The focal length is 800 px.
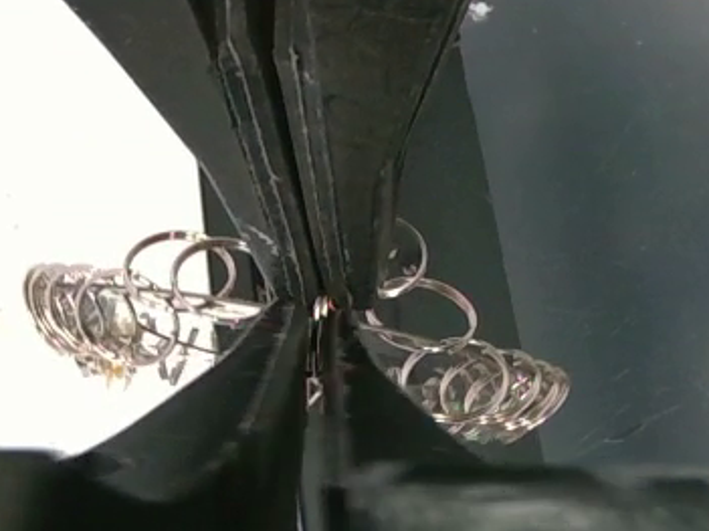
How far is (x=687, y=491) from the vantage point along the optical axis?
3.4 centimetres

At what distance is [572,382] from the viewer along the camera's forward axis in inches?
17.67

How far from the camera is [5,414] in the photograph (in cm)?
38.2

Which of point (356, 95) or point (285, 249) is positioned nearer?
point (356, 95)

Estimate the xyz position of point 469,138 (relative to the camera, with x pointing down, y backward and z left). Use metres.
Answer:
(-0.076, -0.470, -0.068)

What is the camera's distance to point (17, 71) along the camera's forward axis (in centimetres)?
41.9

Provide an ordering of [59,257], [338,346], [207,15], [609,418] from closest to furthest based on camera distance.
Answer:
1. [207,15]
2. [338,346]
3. [59,257]
4. [609,418]

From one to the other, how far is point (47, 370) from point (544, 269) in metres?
0.28

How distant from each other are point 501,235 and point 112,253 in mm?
217

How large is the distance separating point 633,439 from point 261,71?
1.348 ft

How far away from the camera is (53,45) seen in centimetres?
42.7

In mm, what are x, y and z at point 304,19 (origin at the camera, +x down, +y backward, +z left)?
(-26, -84, 5)

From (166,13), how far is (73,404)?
0.34 meters

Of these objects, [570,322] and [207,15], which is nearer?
[207,15]

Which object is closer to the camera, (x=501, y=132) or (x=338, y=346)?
(x=338, y=346)

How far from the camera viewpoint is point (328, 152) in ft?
0.32

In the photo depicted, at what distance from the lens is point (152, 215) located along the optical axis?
419mm

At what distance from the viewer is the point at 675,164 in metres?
0.50

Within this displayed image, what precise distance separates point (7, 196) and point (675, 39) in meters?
0.42

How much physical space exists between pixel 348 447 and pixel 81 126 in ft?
1.25

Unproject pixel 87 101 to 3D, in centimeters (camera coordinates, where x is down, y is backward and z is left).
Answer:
(-8.9, -42.5, 14.5)

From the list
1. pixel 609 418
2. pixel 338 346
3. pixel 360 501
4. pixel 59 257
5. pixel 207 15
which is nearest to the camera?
pixel 360 501

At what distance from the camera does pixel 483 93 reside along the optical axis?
479mm
